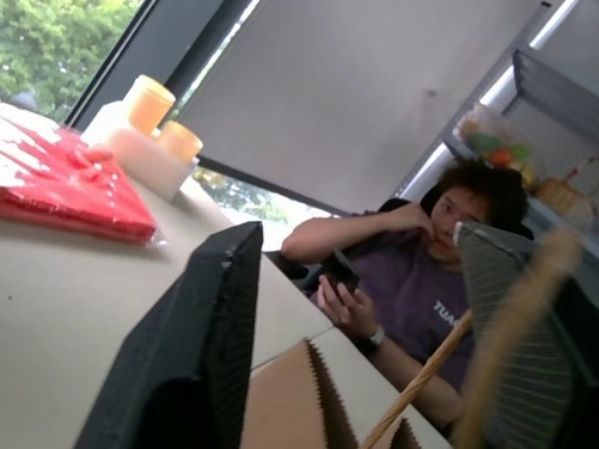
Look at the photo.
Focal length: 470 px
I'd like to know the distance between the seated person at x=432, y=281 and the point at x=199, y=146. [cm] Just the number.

65.8

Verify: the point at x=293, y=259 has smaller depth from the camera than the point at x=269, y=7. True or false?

false

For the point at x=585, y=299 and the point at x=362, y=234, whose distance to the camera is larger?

point at x=362, y=234

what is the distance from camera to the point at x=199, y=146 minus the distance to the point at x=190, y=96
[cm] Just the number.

-34.0

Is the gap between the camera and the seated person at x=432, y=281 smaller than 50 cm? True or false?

false

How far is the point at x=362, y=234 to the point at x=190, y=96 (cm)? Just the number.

51.3

